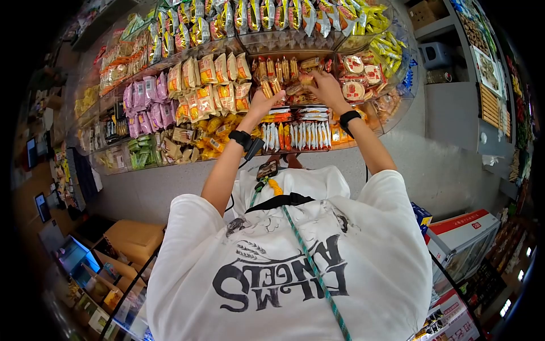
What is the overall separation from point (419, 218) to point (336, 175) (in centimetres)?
159.7

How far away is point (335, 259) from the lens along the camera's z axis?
0.761 ft

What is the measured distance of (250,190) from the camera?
522 millimetres

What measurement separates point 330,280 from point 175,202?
329mm

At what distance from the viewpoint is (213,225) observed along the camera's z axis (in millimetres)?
326

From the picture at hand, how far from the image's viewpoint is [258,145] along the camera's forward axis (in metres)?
0.47

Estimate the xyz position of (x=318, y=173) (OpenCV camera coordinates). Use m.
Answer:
(0.140, -0.022, 0.603)

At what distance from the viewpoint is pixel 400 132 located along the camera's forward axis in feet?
4.74

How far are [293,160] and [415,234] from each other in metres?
1.16

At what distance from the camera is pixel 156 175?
5.354 feet

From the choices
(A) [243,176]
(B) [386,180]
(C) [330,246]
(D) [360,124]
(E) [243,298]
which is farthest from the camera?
(A) [243,176]

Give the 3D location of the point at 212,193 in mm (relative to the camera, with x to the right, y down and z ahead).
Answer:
(-155, 32, 393)

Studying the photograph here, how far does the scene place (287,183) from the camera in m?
0.47

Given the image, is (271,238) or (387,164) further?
(387,164)

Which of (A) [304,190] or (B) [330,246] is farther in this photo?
(A) [304,190]

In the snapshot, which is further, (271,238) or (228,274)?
(271,238)

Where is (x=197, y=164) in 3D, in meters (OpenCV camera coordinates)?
(-0.834, -0.153, 1.665)

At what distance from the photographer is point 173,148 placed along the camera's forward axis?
0.71m

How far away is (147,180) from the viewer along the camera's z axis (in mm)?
1657

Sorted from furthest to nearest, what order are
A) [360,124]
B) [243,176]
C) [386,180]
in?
[243,176], [360,124], [386,180]

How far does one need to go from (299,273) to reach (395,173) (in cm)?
30.8

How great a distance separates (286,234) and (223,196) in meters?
0.19

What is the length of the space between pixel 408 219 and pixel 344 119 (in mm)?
316
